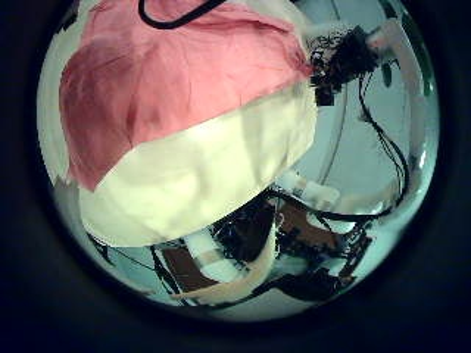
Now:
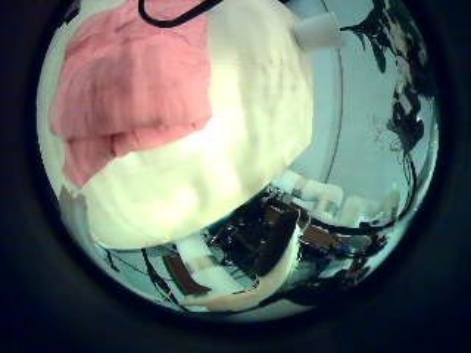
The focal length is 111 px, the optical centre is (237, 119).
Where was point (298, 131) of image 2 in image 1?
[300, 134]
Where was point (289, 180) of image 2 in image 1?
[290, 180]
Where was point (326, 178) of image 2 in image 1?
[323, 181]
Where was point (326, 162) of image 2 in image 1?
[324, 163]
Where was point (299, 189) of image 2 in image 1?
[299, 189]
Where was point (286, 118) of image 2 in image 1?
[291, 121]
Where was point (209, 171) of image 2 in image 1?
[219, 172]
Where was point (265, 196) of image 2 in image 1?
[265, 194]
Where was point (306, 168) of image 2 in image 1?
[305, 168]
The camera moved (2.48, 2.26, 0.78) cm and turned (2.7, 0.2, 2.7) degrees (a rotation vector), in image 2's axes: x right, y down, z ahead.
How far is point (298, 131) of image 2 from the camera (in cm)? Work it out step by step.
In image 1: (300, 134)
Lens distortion: too large to triangulate
Estimated depth ≈ 48.2 cm
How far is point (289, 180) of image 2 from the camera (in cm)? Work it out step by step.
In image 1: (290, 180)
Lens distortion: too large to triangulate
Estimated depth ≈ 40.5 cm
